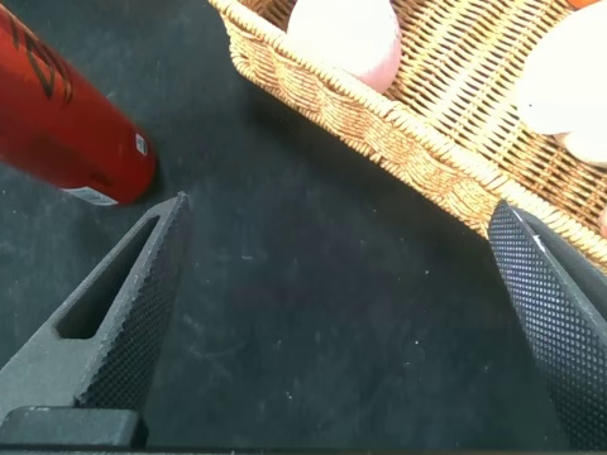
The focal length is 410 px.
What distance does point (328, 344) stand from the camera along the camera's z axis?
9.08 inches

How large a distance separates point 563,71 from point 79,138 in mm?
237

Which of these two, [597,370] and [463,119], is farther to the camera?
[463,119]

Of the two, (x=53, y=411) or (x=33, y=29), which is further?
(x=33, y=29)

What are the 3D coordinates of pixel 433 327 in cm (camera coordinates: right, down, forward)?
(7.2, 5.6, 22.7)

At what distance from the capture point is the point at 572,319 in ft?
0.27

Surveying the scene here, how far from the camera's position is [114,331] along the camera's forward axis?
7.8 centimetres

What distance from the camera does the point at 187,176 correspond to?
263mm

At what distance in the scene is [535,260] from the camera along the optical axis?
98 mm

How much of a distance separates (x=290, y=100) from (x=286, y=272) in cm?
10.8

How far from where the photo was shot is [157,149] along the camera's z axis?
10.59 inches

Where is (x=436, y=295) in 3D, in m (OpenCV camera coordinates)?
(0.076, 0.038, 0.230)

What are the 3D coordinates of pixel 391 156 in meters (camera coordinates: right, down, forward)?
(0.050, -0.040, 0.231)

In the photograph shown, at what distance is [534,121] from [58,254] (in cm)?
29.0

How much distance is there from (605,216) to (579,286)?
141 mm

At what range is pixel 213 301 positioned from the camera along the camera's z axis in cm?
24.3

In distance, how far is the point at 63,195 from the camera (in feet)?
0.88

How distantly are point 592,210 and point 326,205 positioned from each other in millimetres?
152

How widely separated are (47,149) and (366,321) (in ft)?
0.59

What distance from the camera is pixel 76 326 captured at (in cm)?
8.0

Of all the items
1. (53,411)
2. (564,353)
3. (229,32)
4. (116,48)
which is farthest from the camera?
(116,48)

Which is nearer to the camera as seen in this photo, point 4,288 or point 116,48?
point 4,288

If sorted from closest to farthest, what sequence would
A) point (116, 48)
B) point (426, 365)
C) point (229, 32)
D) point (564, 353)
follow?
point (564, 353) < point (426, 365) < point (229, 32) < point (116, 48)
